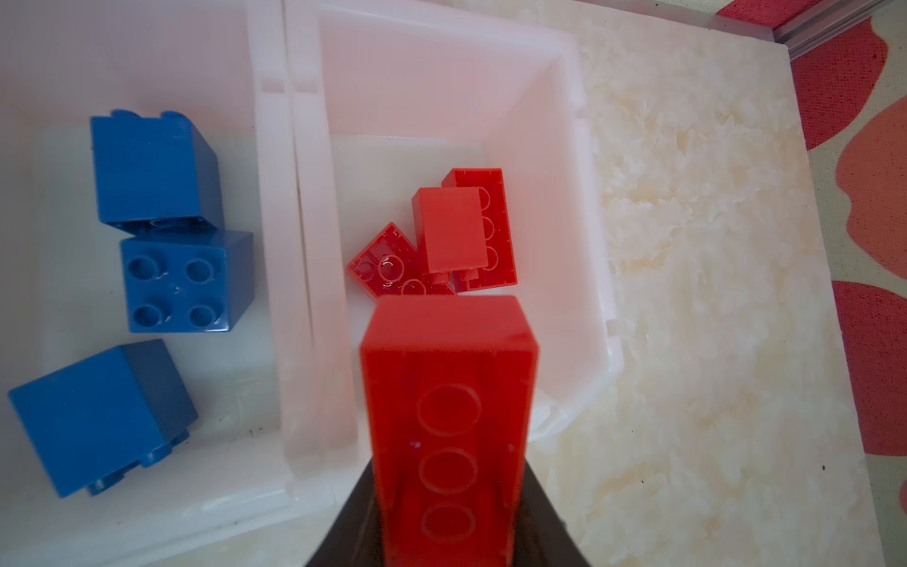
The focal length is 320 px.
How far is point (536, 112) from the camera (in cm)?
15.4
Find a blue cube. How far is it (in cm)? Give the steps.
Pixel: (108, 414)
Endpoints: (82, 361), (133, 467)
Size in the image = sqrt((133 - 82)^2 + (467 - 361)^2) = 118 px
Physical size: about 4.0 cm
Distance from the camera = focal length * physical size / size in the image = 320 * 4.0 / 118 = 10.8 cm
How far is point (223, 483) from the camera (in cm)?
11.6
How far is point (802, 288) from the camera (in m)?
0.316
